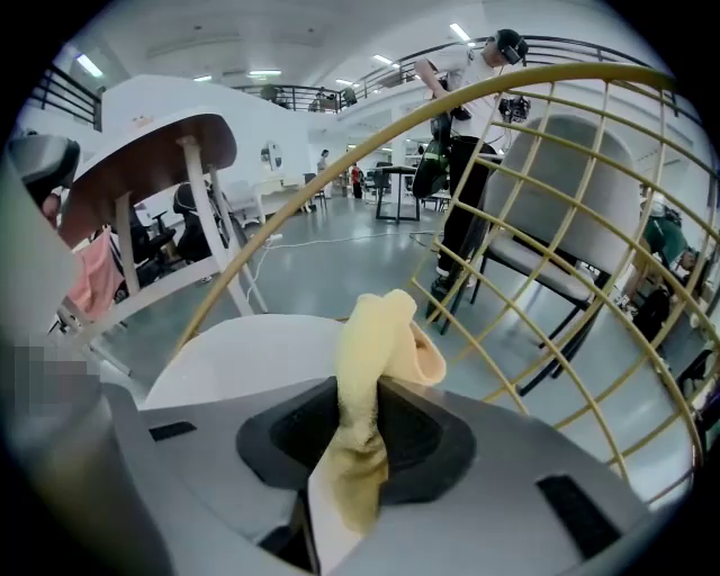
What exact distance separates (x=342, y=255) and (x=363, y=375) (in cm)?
141.0

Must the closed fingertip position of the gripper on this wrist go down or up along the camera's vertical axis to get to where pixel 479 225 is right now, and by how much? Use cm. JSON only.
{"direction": "up", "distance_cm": 32.5}

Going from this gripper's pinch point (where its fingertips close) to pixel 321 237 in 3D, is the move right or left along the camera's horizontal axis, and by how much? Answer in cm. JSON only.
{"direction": "left", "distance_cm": 46.8}

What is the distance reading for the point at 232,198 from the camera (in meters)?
2.25

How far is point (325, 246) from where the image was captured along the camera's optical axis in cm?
163.2

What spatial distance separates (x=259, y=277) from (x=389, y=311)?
1.41m

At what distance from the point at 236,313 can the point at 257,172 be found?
2926 mm

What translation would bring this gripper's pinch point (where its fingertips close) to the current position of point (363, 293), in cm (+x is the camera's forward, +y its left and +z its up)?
(90.2, -1.6, 4.9)

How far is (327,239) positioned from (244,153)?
7.967 ft

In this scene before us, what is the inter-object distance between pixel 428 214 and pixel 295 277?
2757mm

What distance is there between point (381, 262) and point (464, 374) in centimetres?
96.2

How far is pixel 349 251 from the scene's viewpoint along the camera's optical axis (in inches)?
59.69

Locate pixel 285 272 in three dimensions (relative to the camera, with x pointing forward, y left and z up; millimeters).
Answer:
(1254, 607, 154)

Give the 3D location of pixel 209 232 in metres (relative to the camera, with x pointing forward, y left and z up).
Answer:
(0.254, 0.299, 0.118)

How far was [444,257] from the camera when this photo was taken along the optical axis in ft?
3.44

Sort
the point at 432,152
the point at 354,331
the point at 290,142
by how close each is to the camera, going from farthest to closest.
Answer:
the point at 290,142 → the point at 432,152 → the point at 354,331

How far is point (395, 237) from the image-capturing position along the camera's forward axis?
1.76 m

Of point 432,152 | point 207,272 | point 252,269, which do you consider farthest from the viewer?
point 252,269

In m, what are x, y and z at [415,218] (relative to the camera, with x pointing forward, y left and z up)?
(2.369, -0.803, 1.113)

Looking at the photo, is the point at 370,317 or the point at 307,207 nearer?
the point at 370,317

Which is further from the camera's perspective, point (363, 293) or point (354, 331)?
point (363, 293)

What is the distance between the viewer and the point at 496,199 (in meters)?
0.35

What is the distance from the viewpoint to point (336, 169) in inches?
5.55

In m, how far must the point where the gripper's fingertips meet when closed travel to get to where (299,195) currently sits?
0.17

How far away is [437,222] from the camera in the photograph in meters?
2.38

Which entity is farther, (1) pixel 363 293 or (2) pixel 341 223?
(2) pixel 341 223

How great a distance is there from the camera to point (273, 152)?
7.885 ft
